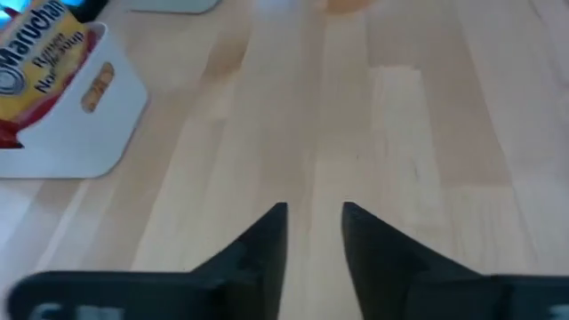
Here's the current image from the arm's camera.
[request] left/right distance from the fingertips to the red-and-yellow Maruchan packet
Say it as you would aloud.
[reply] twenty centimetres left
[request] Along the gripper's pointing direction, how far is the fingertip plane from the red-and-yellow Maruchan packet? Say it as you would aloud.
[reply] fifteen centimetres
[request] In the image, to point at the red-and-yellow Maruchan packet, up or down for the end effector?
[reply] up
